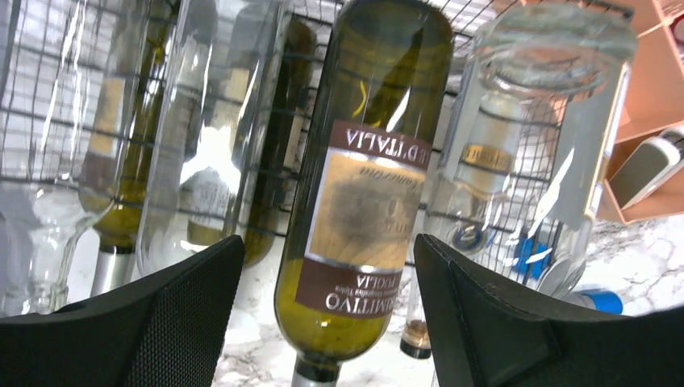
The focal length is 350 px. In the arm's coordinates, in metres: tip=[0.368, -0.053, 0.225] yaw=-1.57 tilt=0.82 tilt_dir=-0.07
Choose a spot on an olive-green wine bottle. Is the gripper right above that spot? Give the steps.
Olive-green wine bottle: at (281, 141)
Spot straight below the gripper: (326, 230)
Gap right in the image ≈ -0.033 m
Gap up in the image ≈ 0.057 m
Image right, in the arm's axes = (cos(yaw), sin(yaw)) = (cos(-1.57), sin(-1.57)) = (0.001, -1.000)
Image up, in the arm's axes = (-sin(yaw), cos(yaw)) = (1.000, 0.001)
Move = gap right × image right + gap up × image up = -0.033 × (0.001, -1.000) + 0.057 × (1.000, 0.001) = (0.057, 0.033) m
New position = tip + move = (0.368, -0.053) + (0.057, 0.033) = (0.425, -0.020) m
Length of the move = √(0.057² + 0.033²) = 0.066 m
Lined up (within 0.02 m)? 0.066 ≥ 0.02, so no
